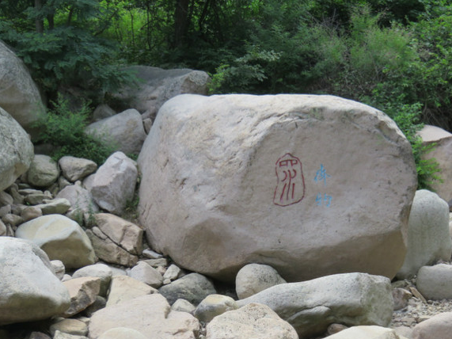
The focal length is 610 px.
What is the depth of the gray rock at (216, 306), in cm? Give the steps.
Edges: (194, 315), (231, 297)
True size ≈ 31.6 cm
Apparent size = √((231 − 194)² + (315 − 297)²) = 41 px
Depth = focal length × true size / apparent size = 610 × 31.6 / 41 = 470.1 cm
